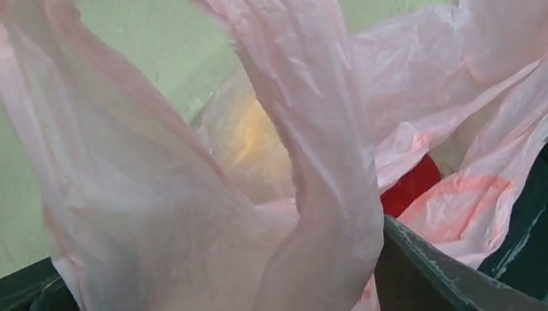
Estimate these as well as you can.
The camera depth at the spot at (535,231) is 0.425 m.
For the spot at (293,45) versus the spot at (512,164), closer to the camera is the spot at (293,45).
Given the spot at (146,241) and the spot at (461,56), the farther one from the lens is the spot at (461,56).
